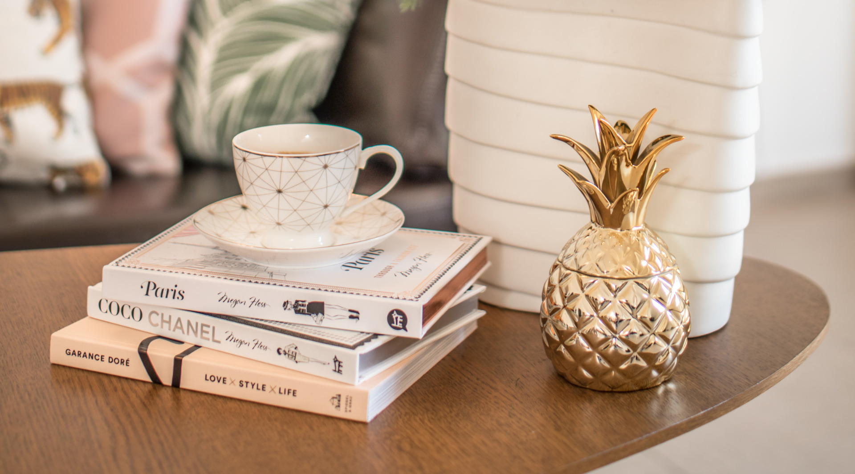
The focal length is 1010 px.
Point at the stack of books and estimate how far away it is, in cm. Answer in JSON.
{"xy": [279, 322], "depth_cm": 63.9}
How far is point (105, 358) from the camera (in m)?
0.65
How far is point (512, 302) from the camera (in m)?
0.77
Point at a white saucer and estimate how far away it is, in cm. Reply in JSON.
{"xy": [250, 246], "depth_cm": 65.1}
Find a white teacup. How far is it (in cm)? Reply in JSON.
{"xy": [303, 178], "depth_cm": 64.9}
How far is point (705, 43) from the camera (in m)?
0.65
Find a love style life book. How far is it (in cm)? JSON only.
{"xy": [238, 369], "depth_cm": 62.5}
